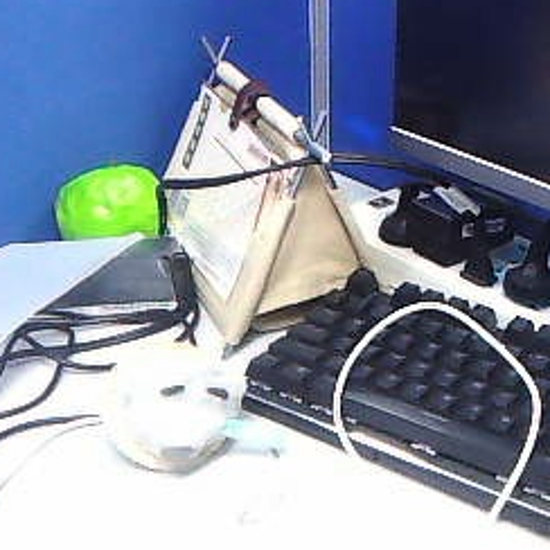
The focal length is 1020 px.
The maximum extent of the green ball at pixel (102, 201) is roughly 7 centimetres.
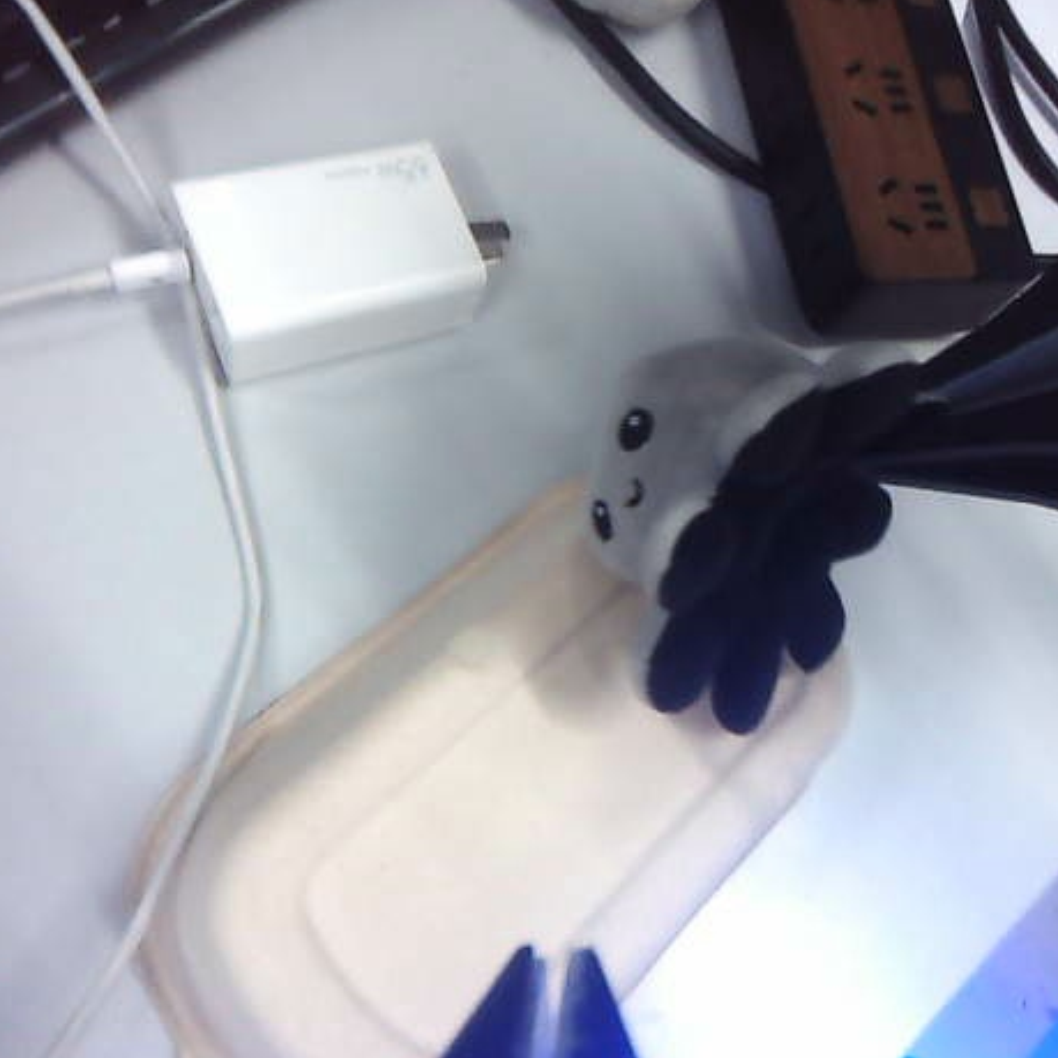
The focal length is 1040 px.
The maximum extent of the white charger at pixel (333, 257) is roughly 7 centimetres.
